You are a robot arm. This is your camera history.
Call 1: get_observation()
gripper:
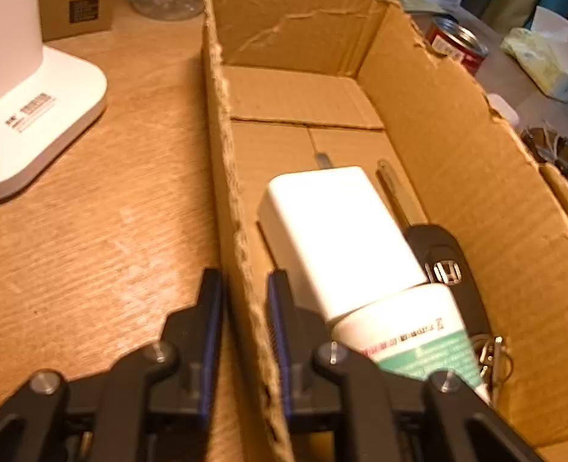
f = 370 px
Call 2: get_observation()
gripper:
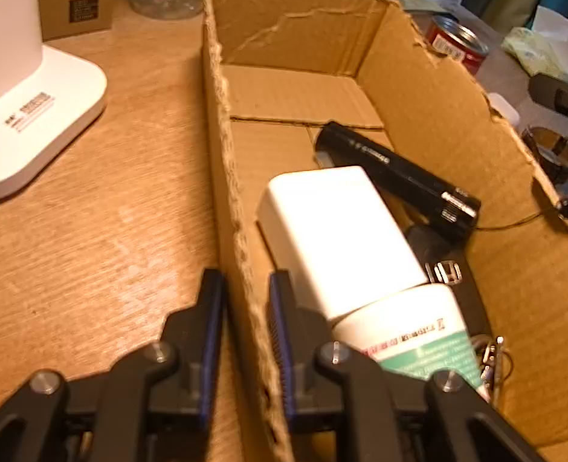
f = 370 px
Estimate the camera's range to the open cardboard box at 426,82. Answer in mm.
184 mm
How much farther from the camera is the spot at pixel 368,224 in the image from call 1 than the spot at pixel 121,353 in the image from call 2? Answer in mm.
24 mm
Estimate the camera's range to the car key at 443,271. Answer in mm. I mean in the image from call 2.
148 mm
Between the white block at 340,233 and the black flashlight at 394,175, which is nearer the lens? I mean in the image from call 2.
the white block
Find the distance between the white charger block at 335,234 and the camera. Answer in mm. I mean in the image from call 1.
130 mm
